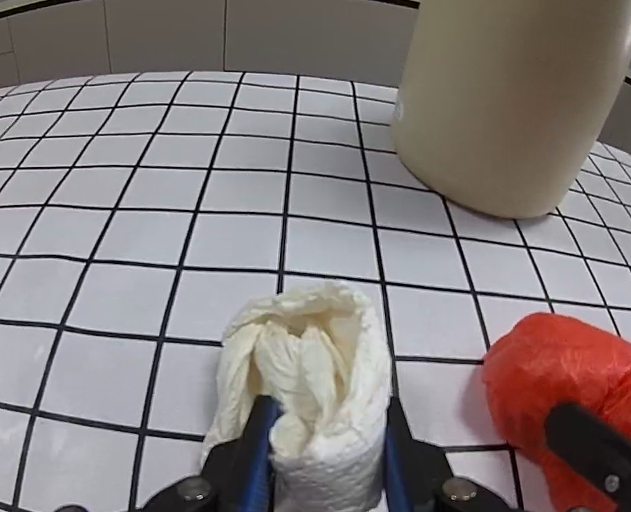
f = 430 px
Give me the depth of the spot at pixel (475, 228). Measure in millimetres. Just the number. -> 226
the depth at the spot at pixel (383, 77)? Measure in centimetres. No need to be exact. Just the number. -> 138
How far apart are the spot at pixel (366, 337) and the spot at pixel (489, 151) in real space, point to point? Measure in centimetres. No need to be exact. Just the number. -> 15
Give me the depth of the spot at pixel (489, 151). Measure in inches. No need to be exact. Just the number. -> 8
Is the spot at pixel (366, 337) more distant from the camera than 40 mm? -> Yes
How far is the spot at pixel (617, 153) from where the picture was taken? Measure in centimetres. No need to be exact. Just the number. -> 36
